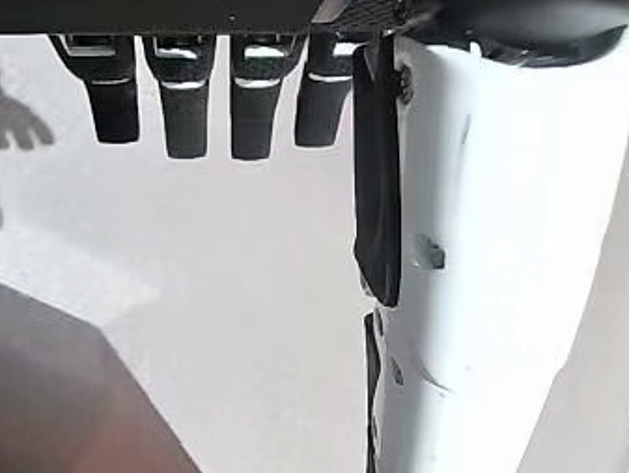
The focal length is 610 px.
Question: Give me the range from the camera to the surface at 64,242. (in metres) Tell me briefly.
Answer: Maybe 0.617 m.

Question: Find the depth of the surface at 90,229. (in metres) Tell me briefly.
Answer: Depth: 0.635 m.

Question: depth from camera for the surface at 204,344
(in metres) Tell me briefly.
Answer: It's 0.768 m away.

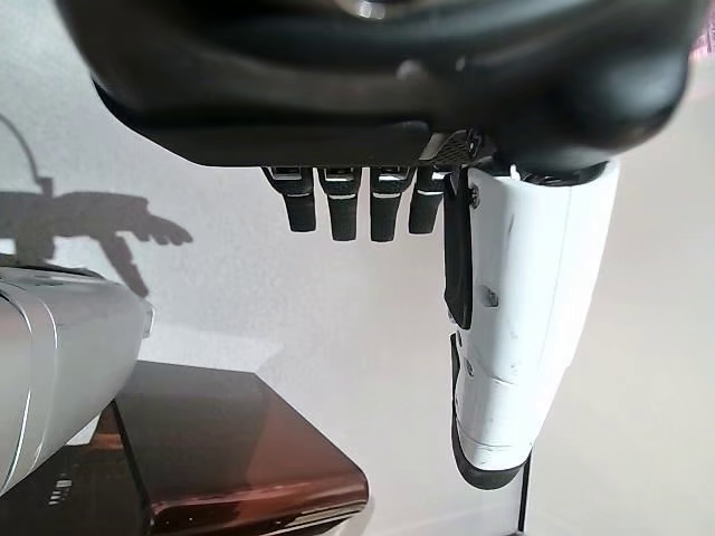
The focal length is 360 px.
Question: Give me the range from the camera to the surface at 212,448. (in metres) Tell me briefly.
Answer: Maybe 0.414 m.

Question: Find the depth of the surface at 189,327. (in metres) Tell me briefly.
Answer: Depth: 0.663 m.

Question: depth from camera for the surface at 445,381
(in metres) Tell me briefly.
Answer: It's 1.272 m away.

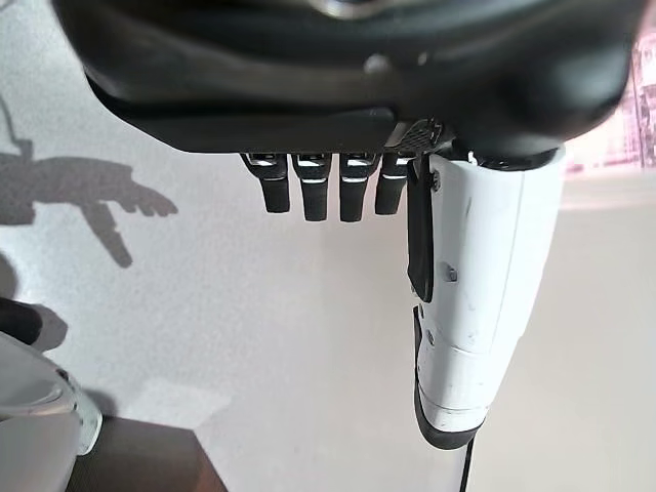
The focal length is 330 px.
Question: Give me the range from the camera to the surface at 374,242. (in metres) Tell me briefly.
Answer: Maybe 1.081 m.

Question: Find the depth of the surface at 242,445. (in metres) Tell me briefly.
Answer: Depth: 0.706 m.

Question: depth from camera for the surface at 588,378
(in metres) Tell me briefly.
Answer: It's 1.484 m away.

